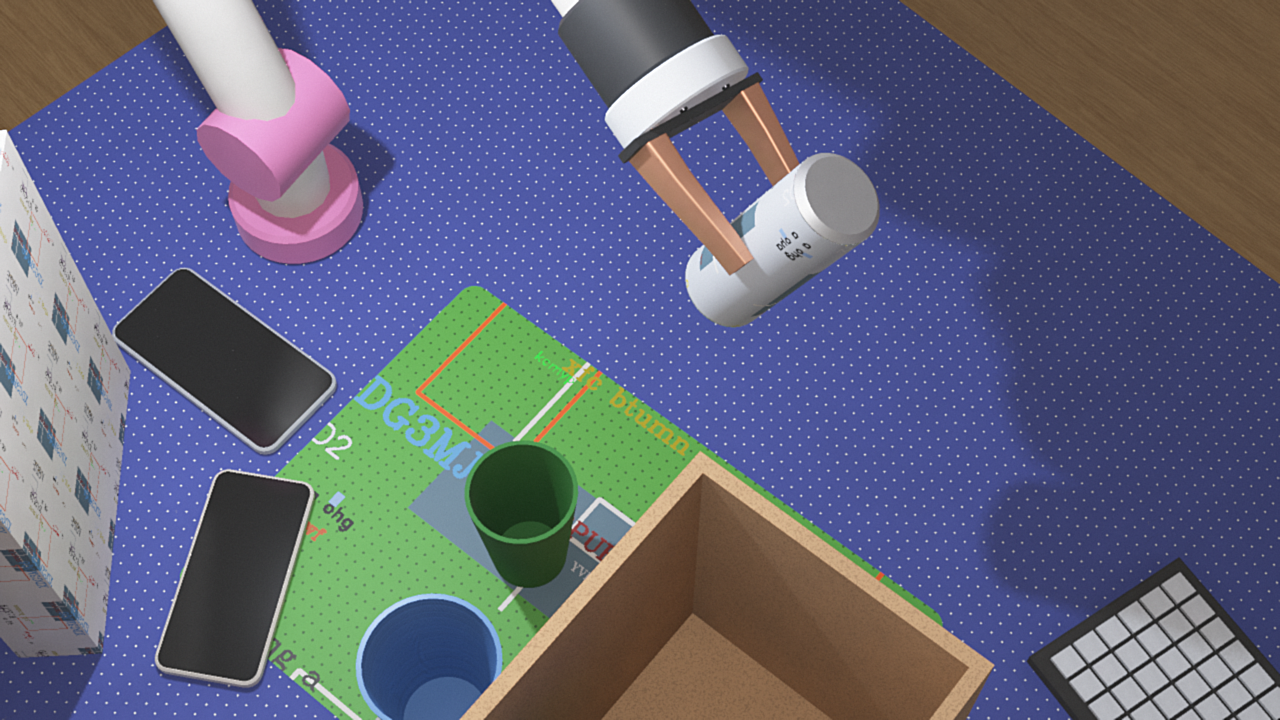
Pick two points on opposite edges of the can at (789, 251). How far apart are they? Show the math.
Physical span ≈ 5.1 cm
Opposite edges: (751, 205), (811, 277)
Span in the image = √((811 - 751)² + (277 - 205)²) = 94 px
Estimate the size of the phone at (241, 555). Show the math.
Physical span ≈ 14.9 cm
Opposite edges: (204, 680), (265, 475)
Span in the image = √((265 - 204)² + (680 - 475)²) = 214 px
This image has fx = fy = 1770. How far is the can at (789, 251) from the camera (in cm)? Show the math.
Distance from the camera = focal length × physical span / span in the image = 1770 × 5.1 / 94 = 96.0 cm
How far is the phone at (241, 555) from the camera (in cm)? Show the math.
Distance from the camera = focal length × physical span / span in the image = 1770 × 14.9 / 214 = 123.2 cm
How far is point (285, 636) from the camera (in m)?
1.18
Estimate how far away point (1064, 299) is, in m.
1.31
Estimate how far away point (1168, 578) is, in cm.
118.9
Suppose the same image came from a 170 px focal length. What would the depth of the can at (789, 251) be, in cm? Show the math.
Distance from the camera = focal length × physical span / span in the image = 170 × 5.1 / 94 = 9.2 cm
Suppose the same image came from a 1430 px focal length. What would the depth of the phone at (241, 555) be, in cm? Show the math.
Distance from the camera = focal length × physical span / span in the image = 1430 × 14.9 / 214 = 99.6 cm
